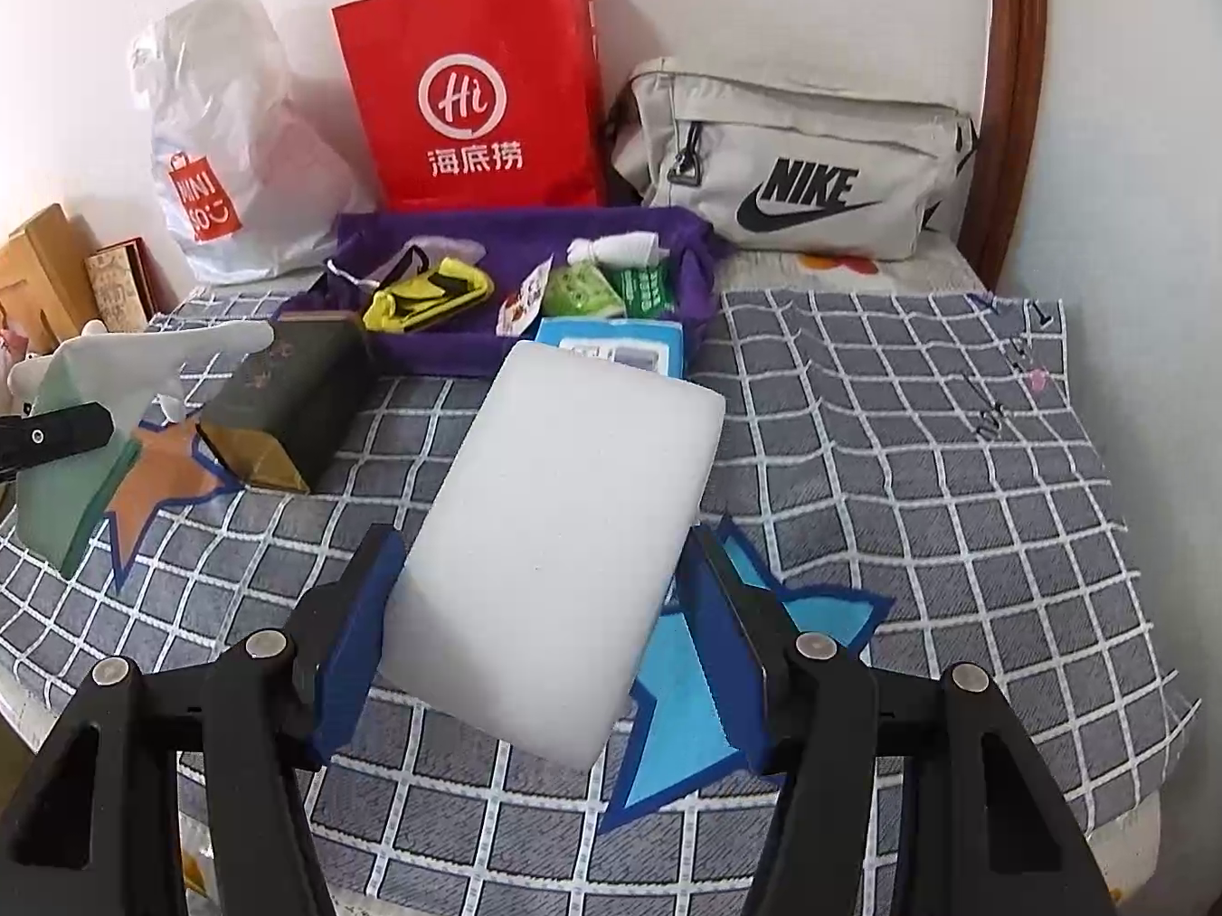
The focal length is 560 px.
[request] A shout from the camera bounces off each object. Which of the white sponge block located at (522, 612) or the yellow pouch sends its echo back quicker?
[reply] The white sponge block.
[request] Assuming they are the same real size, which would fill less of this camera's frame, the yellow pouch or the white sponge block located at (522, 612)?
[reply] The yellow pouch.
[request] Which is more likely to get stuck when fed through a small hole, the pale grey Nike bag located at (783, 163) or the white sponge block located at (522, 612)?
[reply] The pale grey Nike bag.
